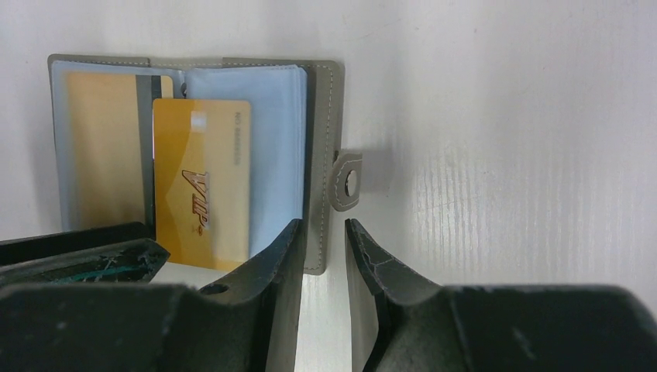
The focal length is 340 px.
In the image, the sideways direction toward the wallet for the gripper is left.
In the image, the sideways direction away from the gold VIP card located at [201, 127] for the gripper is right.
